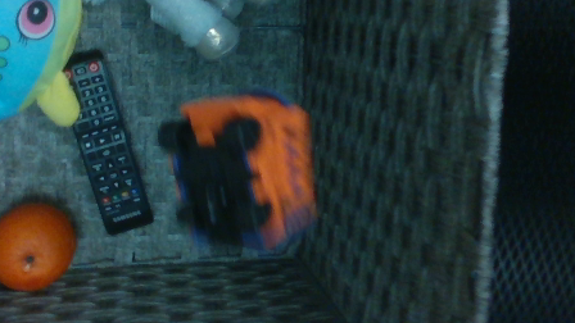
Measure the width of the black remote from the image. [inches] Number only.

1.6

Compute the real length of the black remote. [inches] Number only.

6.2

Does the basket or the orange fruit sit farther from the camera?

orange fruit

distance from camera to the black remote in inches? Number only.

25.9

